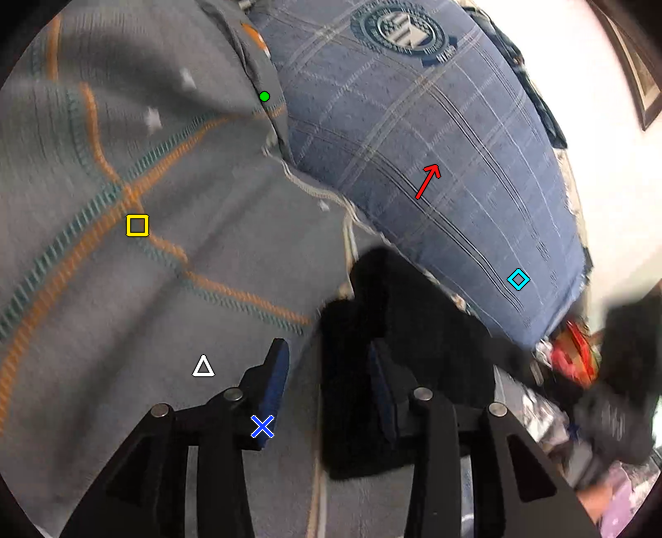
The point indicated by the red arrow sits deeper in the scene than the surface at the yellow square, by 10.1 in.
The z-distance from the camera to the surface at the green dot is 9.0 in.
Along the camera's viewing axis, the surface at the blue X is 2.6 in out.
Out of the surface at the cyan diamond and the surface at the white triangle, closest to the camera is the surface at the white triangle.
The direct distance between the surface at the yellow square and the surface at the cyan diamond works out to 28.1 in.
